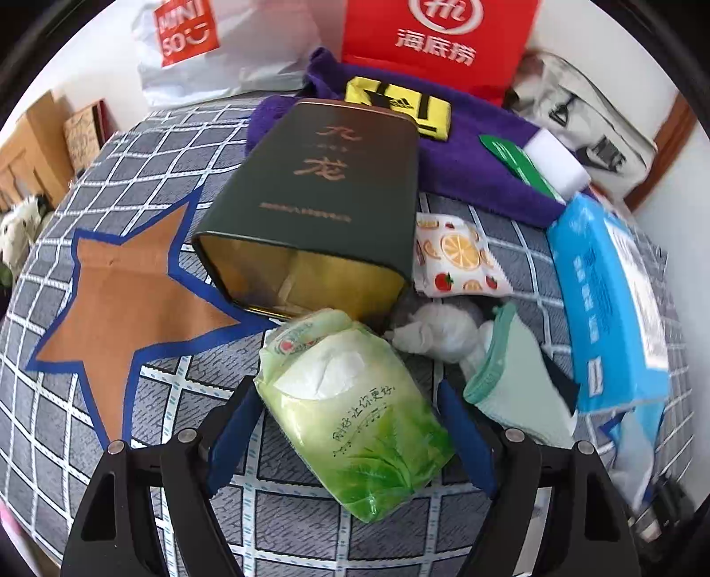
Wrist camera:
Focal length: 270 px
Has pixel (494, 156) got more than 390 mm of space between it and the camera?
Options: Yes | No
No
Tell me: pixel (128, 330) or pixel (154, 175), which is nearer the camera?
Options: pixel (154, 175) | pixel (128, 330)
pixel (128, 330)
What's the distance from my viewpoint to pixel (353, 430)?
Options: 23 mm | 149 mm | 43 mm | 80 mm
80 mm
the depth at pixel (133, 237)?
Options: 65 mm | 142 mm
142 mm
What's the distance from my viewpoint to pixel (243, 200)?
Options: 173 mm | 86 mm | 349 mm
86 mm
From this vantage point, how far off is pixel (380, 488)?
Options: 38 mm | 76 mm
76 mm
